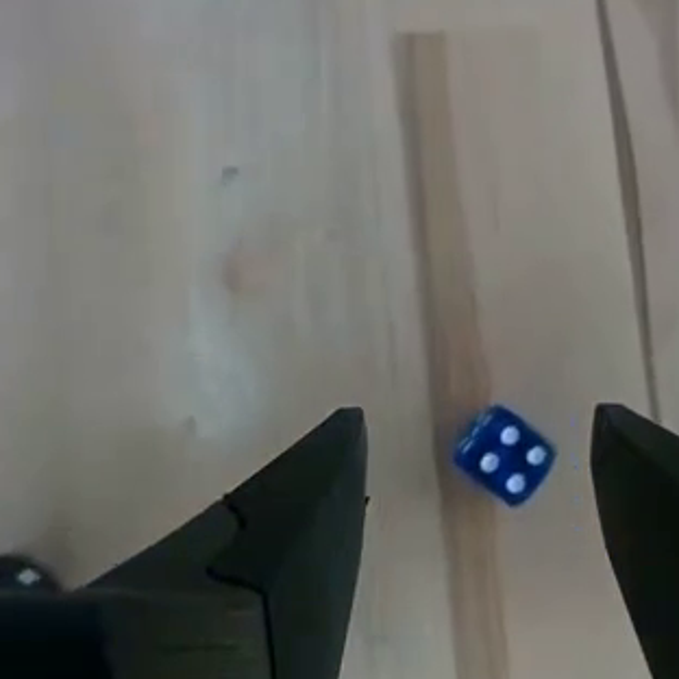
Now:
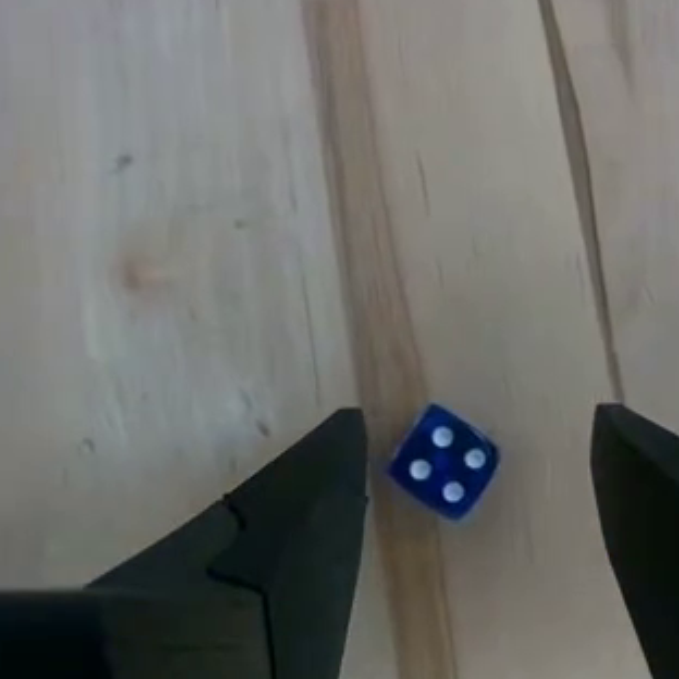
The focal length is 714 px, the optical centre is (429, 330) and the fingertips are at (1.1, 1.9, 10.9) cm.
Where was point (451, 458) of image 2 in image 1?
[514, 454]
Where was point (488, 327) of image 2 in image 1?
[546, 339]
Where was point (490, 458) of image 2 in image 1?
[548, 455]
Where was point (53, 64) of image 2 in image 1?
[169, 81]
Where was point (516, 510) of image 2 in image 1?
[569, 502]
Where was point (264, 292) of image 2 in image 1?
[350, 298]
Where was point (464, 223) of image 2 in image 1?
[527, 245]
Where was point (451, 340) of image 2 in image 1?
[515, 349]
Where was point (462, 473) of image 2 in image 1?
[523, 467]
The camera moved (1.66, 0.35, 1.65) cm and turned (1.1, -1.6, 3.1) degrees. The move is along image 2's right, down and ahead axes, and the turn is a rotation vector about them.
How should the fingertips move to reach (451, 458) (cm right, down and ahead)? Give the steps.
In image 1: (514, 454)
Lens distortion: small
With the camera's turn undone = (514, 454) rotated by (-1.1, 1.6, -3.1) degrees = (542, 463)
Parallax in x = 542 − 451 = 91 px
Pixels from centre = 542 − 429 = 113 px
Depth = (focal length × move right − pixels from centre × move ahead) ÷ parallax = (714 × 1.66 − 113 × 1.65) ÷ 91 = (1185.24 − 186.45) ÷ 91 = 998.79 ÷ 91 = 11.0 cm
Right of the camera = (x − centre x) × depth ÷ focal length = (451 − 429) × 11.0 ÷ 714 = 0.3 cm
Down from the camera = (y − centre y) × depth ÷ focal length = (458 − 330) × 11.0 ÷ 714 = 2.0 cm
From the fingertips = (right, down, depth) − fingertips = (0.3, 2.0, 11.0) − (1.1, 1.9, 10.9) = (-0.8, 0.1, 0.1) cm
Would the fingertips close on that exact spot? yes
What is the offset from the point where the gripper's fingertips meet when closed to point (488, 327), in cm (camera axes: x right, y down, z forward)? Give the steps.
In image 1: (546, 339)
Lens distortion: small
With the camera's turn undone = (546, 339) rotated by (-1.1, 1.6, -3.1) degrees = (567, 346)
Parallax in x = 567 − 488 = 79 px
Pixels from centre = 567 − 429 = 138 px
Depth = (focal length × move right − pixels from centre × move ahead) ÷ parallax = (714 × 1.66 − 138 × 1.65) ÷ 79 = (1185.24 − 227.7) ÷ 79 = 957.54 ÷ 79 = 12.1 cm
Right of the camera = (x − centre x) × depth ÷ focal length = (488 − 429) × 12.1 ÷ 714 = 1.0 cm
Down from the camera = (y − centre y) × depth ÷ focal length = (327 − 330) × 12.1 ÷ 714 = -0.1 cm
From the fingertips = (right, down, depth) − fingertips = (1.0, -0.1, 12.1) − (1.1, 1.9, 10.9) = (-0.1, -2.0, 1.2) cm
Would the fingertips close on that exact spot? no
